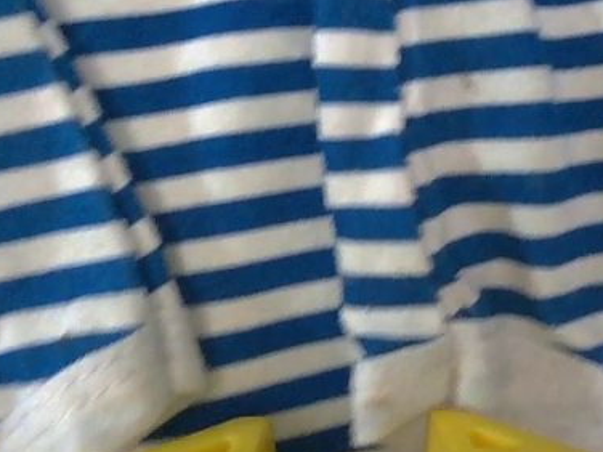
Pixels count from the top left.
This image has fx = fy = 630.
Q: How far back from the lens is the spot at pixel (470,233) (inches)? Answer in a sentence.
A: The spot at pixel (470,233) sits 3.8 in from the camera.
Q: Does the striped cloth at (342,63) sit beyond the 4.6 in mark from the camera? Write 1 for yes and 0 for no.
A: 0
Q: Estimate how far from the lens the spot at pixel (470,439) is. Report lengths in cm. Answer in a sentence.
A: The z-distance from the camera to the spot at pixel (470,439) is 8.0 cm.
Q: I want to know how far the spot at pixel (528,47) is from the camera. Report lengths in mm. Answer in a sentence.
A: The spot at pixel (528,47) lies at roughly 93 mm from the camera.
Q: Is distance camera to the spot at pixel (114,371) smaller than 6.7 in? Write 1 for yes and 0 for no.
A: 1
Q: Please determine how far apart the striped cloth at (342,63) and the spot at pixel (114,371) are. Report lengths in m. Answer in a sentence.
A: The striped cloth at (342,63) and the spot at pixel (114,371) sit about 0.054 m from each other.
